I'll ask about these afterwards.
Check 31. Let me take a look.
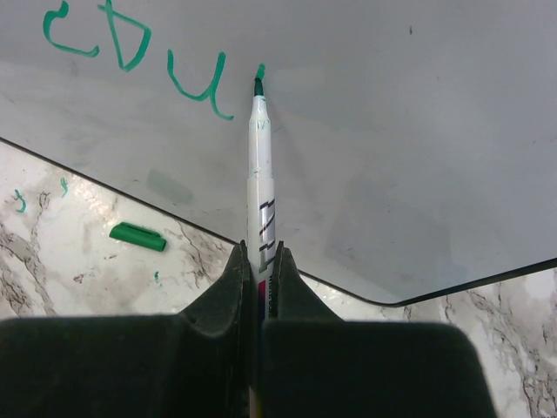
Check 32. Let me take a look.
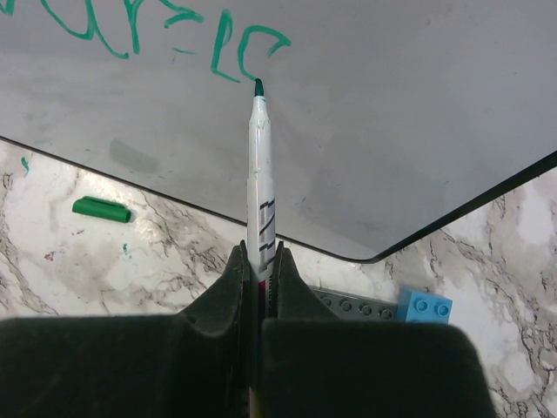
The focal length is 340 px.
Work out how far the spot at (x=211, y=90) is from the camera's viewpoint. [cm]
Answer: 14.0
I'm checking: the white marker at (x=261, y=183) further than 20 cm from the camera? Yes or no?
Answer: No
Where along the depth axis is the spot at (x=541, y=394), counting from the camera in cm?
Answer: 28.0
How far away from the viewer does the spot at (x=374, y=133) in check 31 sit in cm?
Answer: 12.7
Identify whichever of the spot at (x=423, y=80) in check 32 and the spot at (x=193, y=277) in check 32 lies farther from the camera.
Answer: spot at (x=193, y=277) in check 32
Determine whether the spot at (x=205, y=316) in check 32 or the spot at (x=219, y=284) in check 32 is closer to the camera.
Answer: spot at (x=205, y=316) in check 32
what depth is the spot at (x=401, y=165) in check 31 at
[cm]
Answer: 13.6
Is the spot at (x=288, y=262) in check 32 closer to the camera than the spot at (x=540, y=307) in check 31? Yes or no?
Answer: Yes
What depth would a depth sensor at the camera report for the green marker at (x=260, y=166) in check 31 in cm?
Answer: 11.9
